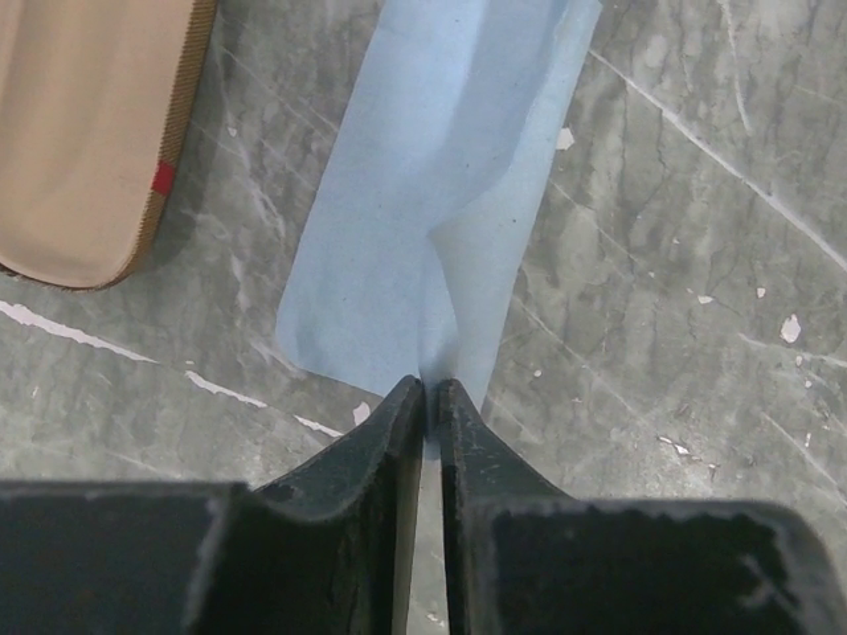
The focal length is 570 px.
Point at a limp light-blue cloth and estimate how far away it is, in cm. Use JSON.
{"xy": [399, 290], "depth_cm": 19.0}
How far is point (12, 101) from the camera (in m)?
0.181
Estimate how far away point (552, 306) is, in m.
0.187
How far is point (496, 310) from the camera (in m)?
0.187
